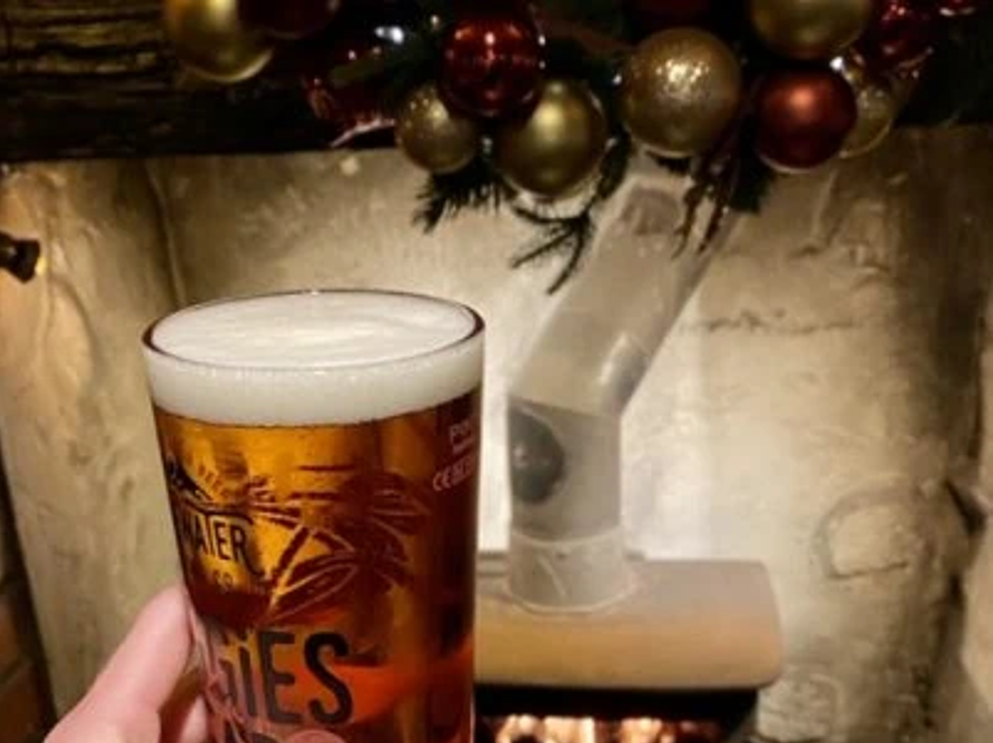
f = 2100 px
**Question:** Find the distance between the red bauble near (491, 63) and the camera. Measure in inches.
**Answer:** Maybe 55.8 in.

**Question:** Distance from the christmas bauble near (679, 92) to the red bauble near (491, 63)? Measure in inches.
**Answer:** 5.1 in

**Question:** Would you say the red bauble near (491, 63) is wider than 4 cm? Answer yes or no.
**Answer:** yes

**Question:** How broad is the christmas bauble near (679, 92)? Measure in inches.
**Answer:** roughly 3.1 in

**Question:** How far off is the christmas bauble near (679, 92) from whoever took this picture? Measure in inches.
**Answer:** I'd say 56.0 in.

